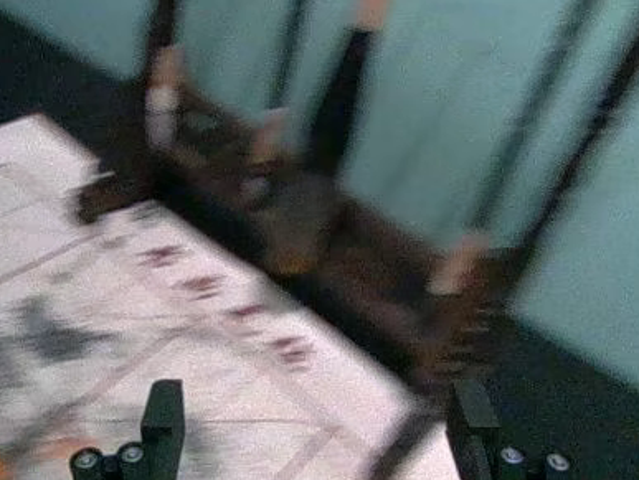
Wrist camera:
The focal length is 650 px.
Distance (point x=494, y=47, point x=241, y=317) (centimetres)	22.3
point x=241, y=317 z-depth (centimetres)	39.4
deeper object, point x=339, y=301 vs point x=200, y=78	point x=200, y=78
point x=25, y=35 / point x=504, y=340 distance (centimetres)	50.8
